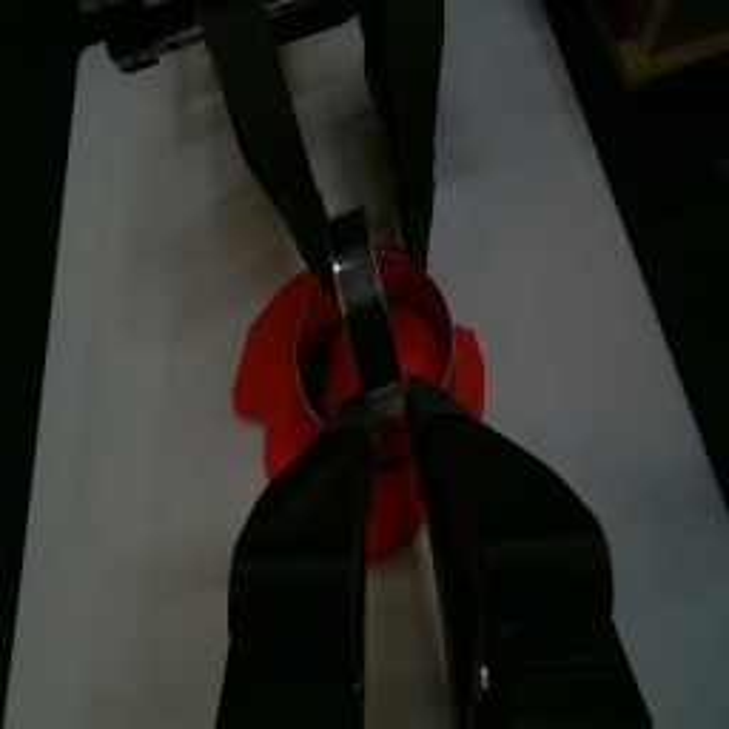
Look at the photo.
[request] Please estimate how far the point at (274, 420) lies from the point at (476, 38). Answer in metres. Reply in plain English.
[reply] Best guess: 0.187 m.
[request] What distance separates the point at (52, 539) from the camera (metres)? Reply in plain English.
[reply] I'd estimate 0.190 m.
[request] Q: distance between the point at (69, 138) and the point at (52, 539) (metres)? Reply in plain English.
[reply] I'd say 0.181 m.
